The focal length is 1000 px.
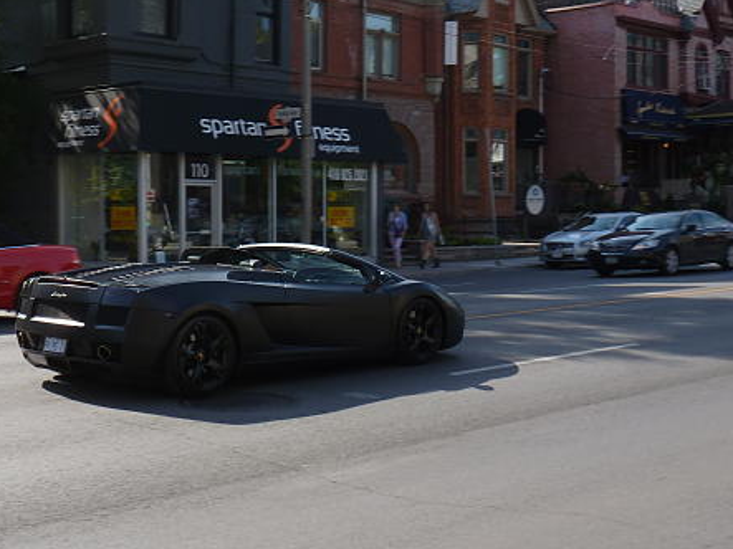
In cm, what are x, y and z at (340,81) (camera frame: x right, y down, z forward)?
(-80, -585, 3025)

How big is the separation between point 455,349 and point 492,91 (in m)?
26.0

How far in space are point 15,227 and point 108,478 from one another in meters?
22.0

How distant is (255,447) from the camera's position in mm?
6924

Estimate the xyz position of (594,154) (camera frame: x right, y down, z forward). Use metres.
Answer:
(9.54, -5.02, 42.10)

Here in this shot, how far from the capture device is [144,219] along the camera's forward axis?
917 inches

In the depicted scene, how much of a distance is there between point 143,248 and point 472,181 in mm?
16098

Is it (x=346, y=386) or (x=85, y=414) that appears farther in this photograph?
(x=346, y=386)

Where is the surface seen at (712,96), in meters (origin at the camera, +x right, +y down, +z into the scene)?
(16.29, -8.39, 47.52)

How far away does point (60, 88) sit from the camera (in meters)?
25.0

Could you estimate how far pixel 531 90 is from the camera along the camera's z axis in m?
40.4

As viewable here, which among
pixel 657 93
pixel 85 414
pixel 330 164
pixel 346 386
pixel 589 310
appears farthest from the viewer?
pixel 657 93

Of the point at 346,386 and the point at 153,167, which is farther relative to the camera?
the point at 153,167

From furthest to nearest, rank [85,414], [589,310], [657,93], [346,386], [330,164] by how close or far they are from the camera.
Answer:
1. [657,93]
2. [330,164]
3. [589,310]
4. [346,386]
5. [85,414]

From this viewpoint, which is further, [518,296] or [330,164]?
[330,164]

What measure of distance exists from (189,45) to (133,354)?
1836cm

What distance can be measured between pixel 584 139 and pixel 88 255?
2432 centimetres

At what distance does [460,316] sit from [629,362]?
1824mm

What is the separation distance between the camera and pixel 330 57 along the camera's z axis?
29.9 metres

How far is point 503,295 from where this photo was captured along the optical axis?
736 inches

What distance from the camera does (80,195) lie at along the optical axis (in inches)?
983

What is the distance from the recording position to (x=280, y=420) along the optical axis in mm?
7789

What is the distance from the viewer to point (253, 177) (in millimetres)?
25730
